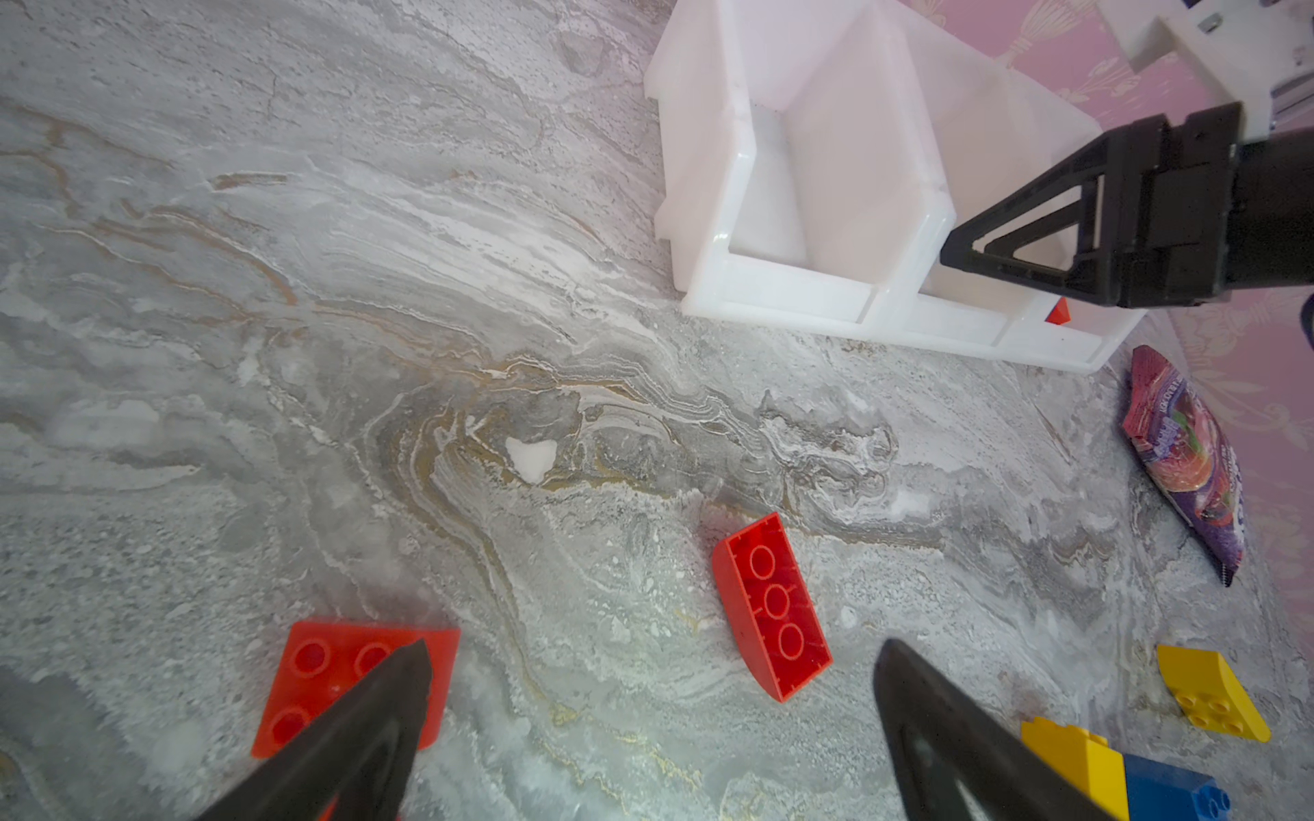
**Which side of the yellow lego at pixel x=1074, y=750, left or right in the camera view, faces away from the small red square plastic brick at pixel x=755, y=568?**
right

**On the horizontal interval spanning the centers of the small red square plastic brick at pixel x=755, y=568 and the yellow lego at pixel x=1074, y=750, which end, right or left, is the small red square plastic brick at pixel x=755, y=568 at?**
left

